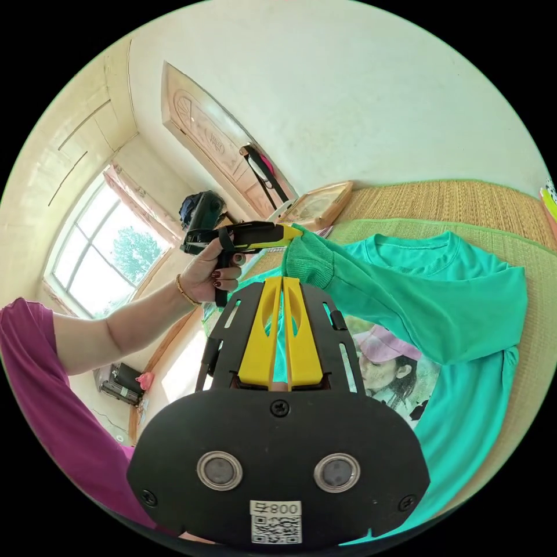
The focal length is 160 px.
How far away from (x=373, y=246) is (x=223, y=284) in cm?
38.6

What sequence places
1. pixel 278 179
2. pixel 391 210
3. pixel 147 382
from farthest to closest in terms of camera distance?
pixel 147 382, pixel 278 179, pixel 391 210

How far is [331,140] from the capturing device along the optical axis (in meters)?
0.541

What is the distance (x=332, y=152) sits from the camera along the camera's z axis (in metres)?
0.592

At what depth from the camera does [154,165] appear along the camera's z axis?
192.4 centimetres

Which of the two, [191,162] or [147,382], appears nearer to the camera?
[191,162]

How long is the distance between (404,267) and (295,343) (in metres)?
0.358

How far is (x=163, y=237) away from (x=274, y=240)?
2.926 metres

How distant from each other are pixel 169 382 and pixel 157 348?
124.2 centimetres

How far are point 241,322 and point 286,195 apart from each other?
1.153 meters

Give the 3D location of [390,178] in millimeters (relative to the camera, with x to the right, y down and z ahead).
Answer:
(469, -432, 498)

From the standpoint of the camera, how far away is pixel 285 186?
1.008 meters

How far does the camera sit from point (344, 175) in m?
0.655

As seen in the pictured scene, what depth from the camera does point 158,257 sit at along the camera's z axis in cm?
244.4

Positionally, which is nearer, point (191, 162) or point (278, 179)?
point (278, 179)

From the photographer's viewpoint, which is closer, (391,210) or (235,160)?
(391,210)

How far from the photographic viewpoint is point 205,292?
233mm

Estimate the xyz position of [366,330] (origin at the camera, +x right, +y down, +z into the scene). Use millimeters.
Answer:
(169, 92, 279)

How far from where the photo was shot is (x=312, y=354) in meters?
0.067

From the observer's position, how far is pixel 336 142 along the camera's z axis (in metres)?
0.532

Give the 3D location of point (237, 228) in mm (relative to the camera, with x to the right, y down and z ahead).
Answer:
(-52, -67, 195)

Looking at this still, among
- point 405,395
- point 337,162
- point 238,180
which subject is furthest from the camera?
point 238,180

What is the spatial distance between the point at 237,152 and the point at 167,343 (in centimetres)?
323.7
